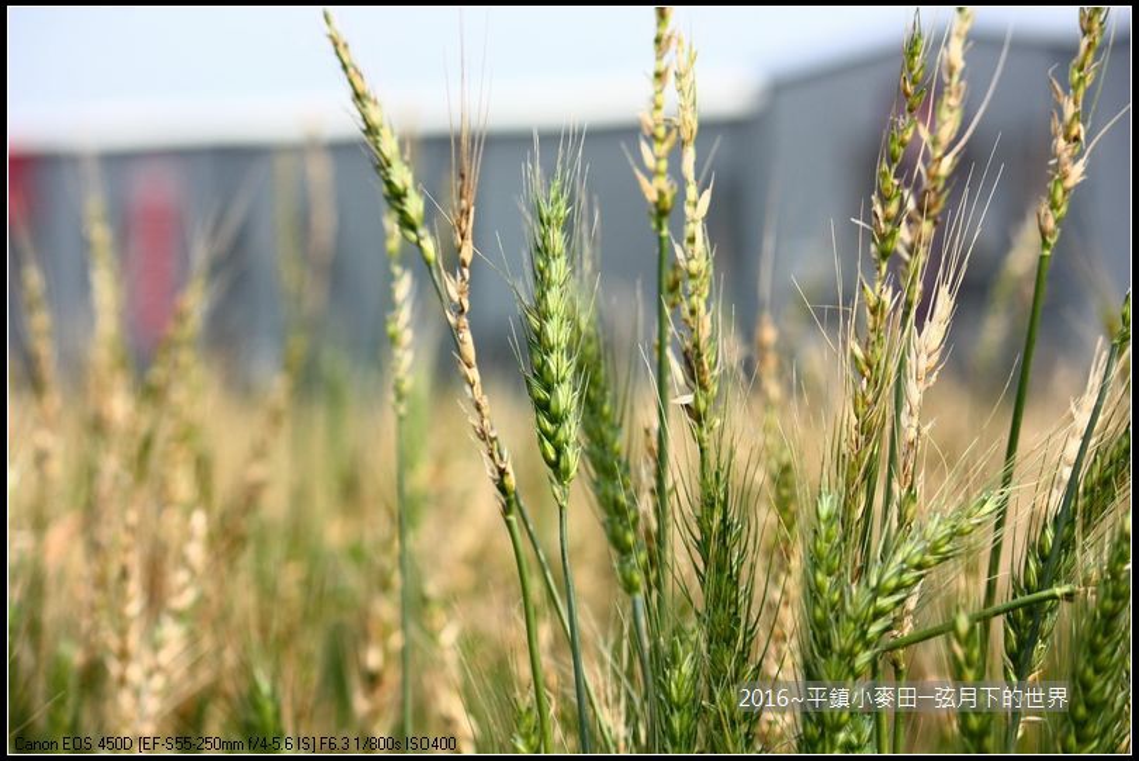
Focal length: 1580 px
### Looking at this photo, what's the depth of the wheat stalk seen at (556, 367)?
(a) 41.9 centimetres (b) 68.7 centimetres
a

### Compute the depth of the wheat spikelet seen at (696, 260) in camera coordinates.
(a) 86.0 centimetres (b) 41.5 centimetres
b

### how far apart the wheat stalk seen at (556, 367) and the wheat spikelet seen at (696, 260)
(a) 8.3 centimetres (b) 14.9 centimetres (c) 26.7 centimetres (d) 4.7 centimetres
d

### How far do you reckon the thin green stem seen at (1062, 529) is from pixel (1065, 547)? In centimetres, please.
1.8 centimetres

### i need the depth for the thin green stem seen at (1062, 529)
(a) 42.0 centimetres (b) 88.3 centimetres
a

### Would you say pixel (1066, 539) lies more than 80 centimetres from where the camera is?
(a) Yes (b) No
b

